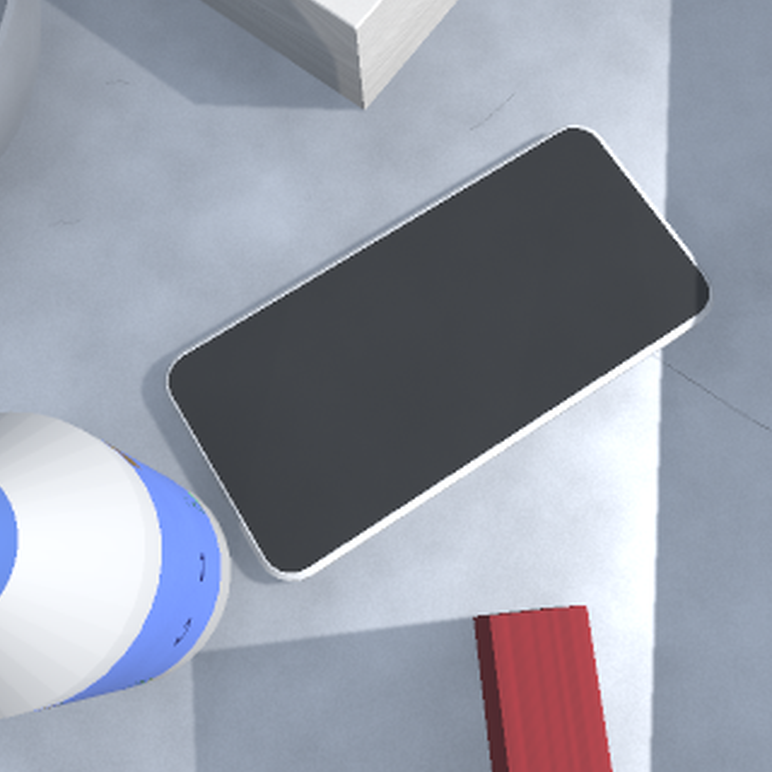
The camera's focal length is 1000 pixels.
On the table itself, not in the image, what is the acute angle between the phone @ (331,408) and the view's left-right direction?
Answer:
Around 32°.
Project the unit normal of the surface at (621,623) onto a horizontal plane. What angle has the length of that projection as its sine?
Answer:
Around 0°.
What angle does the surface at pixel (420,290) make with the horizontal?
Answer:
Around 0°.
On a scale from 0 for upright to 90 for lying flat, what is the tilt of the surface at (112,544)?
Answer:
Around 31°.
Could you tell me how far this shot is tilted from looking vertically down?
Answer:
Around 13°.
